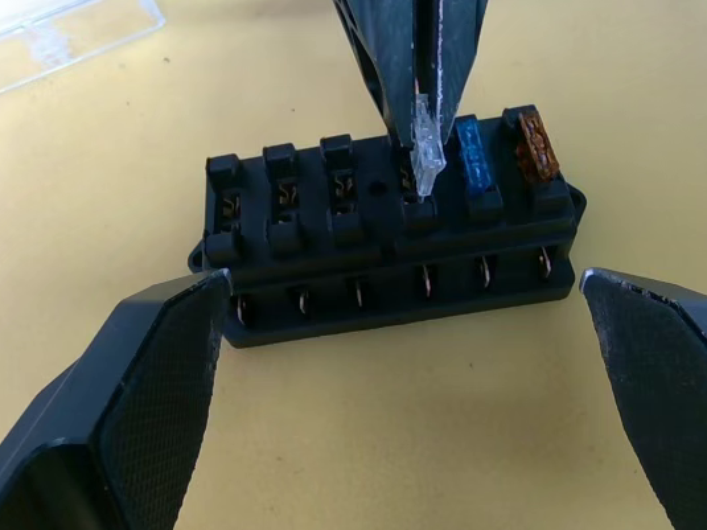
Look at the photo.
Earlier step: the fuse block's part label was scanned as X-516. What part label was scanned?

X-516

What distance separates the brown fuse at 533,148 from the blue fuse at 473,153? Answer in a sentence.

The direct distance between the brown fuse at 533,148 and the blue fuse at 473,153 works out to 1.4 centimetres.

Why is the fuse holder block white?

The fuse holder block is actually black, not white.

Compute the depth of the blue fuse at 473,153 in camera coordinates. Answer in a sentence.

Measured from the camera, the blue fuse at 473,153 is 12.3 centimetres away.

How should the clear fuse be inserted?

Align with slot, press straight down

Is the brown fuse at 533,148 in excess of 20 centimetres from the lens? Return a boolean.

False

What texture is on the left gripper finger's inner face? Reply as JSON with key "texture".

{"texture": "fine grid"}

